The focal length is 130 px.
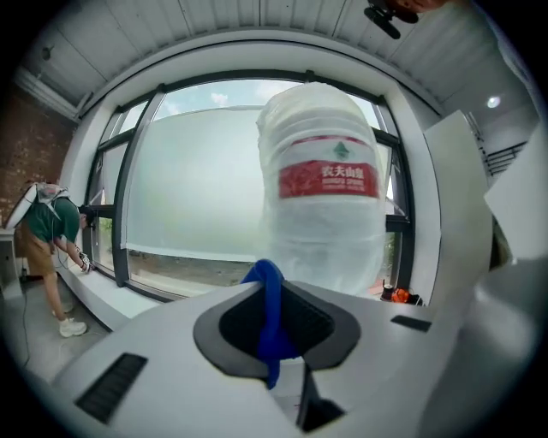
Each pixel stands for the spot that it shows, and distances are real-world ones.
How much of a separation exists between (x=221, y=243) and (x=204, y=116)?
1.097 metres

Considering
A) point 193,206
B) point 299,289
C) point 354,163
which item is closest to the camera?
point 299,289

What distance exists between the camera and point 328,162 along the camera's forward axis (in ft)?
0.557

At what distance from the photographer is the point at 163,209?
82.1cm

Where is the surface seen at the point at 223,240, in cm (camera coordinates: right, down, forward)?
(-33.1, 14.6, 82.6)

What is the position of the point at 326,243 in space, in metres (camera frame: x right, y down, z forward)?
(0.073, 0.034, 0.169)

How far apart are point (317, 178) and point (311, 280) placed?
14.7cm

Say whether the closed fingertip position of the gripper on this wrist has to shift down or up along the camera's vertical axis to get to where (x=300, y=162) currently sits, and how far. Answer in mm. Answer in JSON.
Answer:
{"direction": "up", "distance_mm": 140}

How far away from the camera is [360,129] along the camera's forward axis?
178mm

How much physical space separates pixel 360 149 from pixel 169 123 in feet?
5.117

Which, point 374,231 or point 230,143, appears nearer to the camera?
point 374,231

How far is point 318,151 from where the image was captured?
174 mm

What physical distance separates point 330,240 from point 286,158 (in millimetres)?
144

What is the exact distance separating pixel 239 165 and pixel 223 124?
43.2 cm

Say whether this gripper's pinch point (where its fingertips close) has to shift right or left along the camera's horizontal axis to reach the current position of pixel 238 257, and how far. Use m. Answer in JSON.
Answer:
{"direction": "left", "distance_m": 0.239}

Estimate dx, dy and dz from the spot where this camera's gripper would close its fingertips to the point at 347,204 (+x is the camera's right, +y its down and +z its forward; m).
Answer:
(0.095, -0.073, 0.056)

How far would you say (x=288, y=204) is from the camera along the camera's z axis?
19.2 cm

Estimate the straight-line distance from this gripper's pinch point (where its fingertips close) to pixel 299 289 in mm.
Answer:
22

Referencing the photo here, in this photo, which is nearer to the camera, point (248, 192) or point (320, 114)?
point (320, 114)

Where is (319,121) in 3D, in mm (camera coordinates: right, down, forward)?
(75, -157, 174)

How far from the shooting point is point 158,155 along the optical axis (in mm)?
840

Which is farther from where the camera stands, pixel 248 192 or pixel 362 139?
pixel 248 192

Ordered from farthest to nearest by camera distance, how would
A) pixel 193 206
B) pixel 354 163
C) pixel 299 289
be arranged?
pixel 193 206, pixel 354 163, pixel 299 289

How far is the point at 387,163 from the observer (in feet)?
3.263

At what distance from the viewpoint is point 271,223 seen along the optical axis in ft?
0.708

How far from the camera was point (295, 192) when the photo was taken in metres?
0.188

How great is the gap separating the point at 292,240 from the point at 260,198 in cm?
68.9
